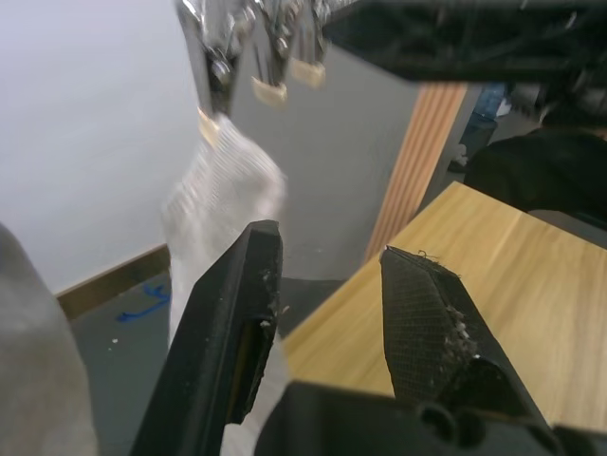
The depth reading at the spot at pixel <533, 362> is twenty-nine centimetres.
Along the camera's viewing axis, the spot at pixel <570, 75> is ten centimetres out.
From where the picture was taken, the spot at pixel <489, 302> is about thirty-four centimetres away.
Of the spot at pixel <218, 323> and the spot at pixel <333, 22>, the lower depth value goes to the spot at pixel <218, 323>.
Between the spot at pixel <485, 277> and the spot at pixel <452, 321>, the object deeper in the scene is the spot at pixel <485, 277>.
